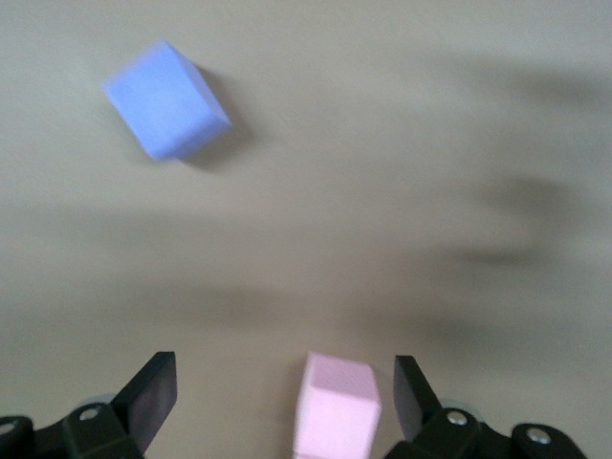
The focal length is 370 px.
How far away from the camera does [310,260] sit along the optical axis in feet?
1.119

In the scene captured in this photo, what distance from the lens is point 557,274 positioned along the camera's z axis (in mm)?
338

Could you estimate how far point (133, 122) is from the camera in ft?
0.868

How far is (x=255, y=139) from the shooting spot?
32.3 centimetres

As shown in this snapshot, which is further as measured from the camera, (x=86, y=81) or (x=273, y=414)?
(x=273, y=414)

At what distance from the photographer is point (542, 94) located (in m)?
0.311

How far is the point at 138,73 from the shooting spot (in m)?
0.259

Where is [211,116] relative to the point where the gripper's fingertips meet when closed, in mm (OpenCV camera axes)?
(-59, -147, 101)

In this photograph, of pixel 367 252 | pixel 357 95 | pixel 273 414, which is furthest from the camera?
pixel 273 414

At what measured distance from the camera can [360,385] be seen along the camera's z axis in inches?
12.33

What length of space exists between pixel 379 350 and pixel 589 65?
306mm

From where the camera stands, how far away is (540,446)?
0.092 m

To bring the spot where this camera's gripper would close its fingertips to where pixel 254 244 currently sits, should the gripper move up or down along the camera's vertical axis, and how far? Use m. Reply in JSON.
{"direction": "up", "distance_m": 0.052}

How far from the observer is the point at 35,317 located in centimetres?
35.7

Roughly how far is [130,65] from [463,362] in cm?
40.6

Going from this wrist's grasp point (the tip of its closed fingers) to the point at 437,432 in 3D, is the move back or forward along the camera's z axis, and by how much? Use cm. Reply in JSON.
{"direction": "back", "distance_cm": 6.6}

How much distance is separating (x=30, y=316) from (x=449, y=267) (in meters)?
0.404

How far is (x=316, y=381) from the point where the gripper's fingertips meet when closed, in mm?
158

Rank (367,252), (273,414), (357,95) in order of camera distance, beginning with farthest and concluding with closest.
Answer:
(273,414), (367,252), (357,95)

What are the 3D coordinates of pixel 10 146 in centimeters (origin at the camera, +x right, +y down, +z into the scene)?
(-26.8, -7.8, 32.9)

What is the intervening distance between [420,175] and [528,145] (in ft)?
0.315

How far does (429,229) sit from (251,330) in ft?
0.629

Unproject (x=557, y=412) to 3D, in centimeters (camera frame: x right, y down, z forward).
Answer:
(24.5, 17.7, 36.3)

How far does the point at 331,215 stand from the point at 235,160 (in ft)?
0.321

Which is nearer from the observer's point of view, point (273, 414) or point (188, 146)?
point (188, 146)

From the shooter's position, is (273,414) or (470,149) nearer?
(470,149)

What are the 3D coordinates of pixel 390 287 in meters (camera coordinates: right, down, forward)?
(0.076, 0.050, 0.344)
